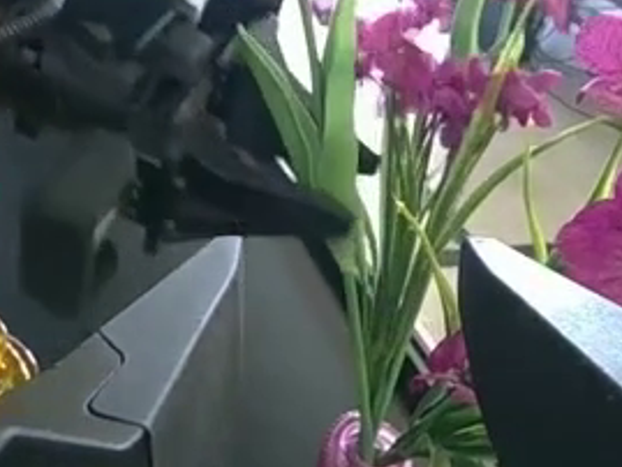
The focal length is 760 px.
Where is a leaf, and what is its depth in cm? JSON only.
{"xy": [290, 112], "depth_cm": 29.3}
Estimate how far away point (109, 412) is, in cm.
6.0
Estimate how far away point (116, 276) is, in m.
0.520
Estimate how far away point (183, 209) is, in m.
0.273
